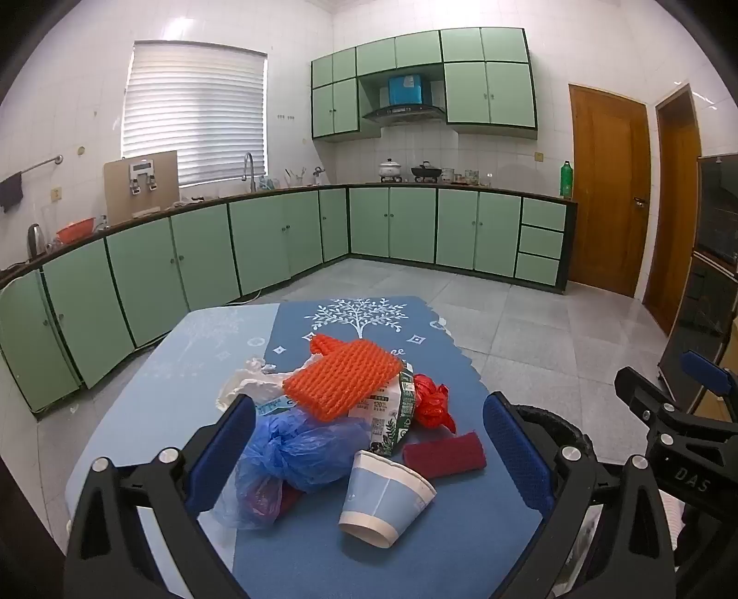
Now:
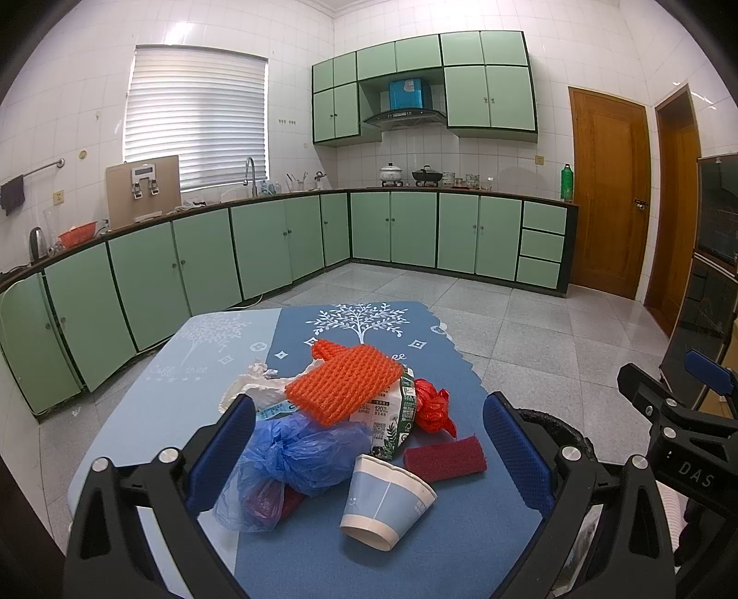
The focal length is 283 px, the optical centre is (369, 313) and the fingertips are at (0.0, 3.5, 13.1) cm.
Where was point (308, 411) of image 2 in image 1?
[307, 406]
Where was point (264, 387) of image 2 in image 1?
[261, 382]
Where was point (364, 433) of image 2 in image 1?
[363, 429]
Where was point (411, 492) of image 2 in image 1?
[410, 488]
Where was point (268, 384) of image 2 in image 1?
[266, 379]
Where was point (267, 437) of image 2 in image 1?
[264, 432]
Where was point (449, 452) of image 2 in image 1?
[449, 448]
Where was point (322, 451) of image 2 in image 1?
[320, 447]
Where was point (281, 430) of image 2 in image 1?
[279, 426]
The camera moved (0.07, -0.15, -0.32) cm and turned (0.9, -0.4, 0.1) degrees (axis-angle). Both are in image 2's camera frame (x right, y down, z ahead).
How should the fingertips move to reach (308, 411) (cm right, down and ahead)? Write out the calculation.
Match in image 1: (307, 406)
Lens distortion: small
Without the rotation = (307, 406) rotated by (-0.9, 0.4, -0.1) degrees = (309, 411)
Shift in x = 309 - 308 = 1 px, too small to triangulate
Estimated depth ≈ 24.0 cm
Right of the camera ≈ -5.5 cm
Down from the camera ≈ 8.8 cm
From the fingertips = (right, down, depth) - fingertips = (-5.5, 8.8, 24.0) - (0.0, 3.5, 13.1) = (-5.5, 5.3, 10.9) cm
Would closing now pinch that exact spot? no
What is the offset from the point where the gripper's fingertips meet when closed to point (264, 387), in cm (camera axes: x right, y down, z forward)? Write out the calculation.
Match in image 1: (261, 382)
Lens distortion: small
Without the rotation = (261, 382) rotated by (-0.9, 0.4, -0.1) degrees = (263, 387)
Shift in x = 263 - 264 = -1 px, too small to triangulate
Estimated depth ≈ 29.0 cm
Right of the camera ≈ -11.7 cm
Down from the camera ≈ 8.2 cm
From the fingertips = (right, down, depth) - fingertips = (-11.7, 8.2, 29.0) - (0.0, 3.5, 13.1) = (-11.7, 4.7, 15.9) cm
Would closing now pinch that exact spot? no
